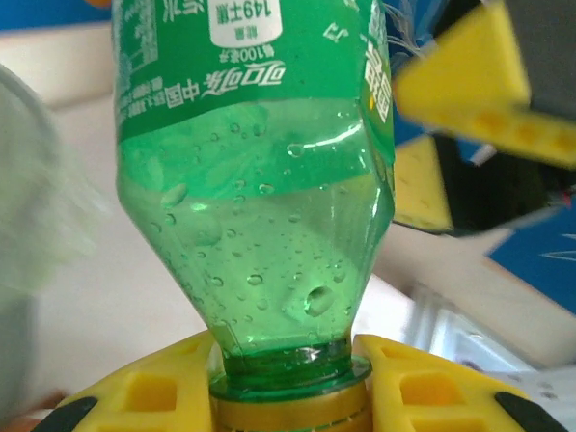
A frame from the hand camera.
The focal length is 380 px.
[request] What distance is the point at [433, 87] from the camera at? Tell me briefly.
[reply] From the lens, the point at [433, 87] is about 5 inches away.
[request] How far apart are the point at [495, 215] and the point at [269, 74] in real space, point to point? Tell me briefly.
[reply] The distance from the point at [495, 215] to the point at [269, 74] is 7 inches.
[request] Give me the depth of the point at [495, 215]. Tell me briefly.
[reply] The distance from the camera to the point at [495, 215] is 8 inches.
